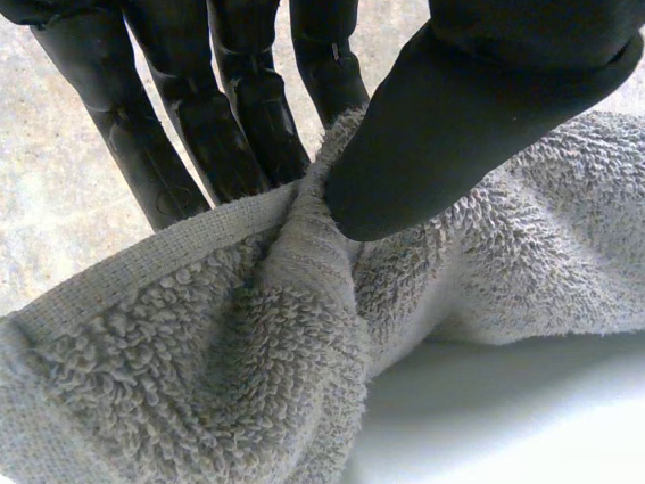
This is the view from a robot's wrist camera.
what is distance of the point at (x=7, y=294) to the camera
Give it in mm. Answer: I'd say 554 mm.
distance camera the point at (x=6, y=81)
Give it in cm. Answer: Depth: 50.4 cm.
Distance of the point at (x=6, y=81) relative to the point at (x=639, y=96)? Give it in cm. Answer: They're about 96.3 cm apart.
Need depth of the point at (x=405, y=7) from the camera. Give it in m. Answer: The point at (x=405, y=7) sits about 0.628 m away.
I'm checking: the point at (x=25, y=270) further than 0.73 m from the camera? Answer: no
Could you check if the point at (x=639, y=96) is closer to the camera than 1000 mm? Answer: yes
